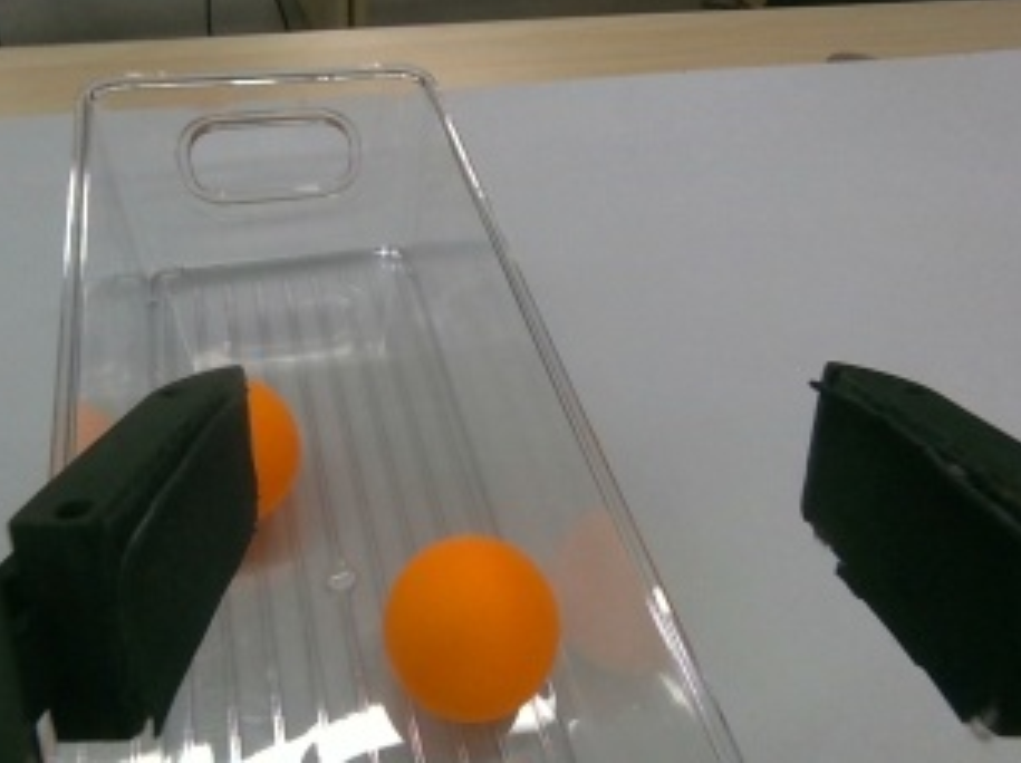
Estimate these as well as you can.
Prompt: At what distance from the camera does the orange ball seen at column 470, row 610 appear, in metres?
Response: 0.157 m

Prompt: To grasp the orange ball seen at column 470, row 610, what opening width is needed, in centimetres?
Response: 3.8 cm

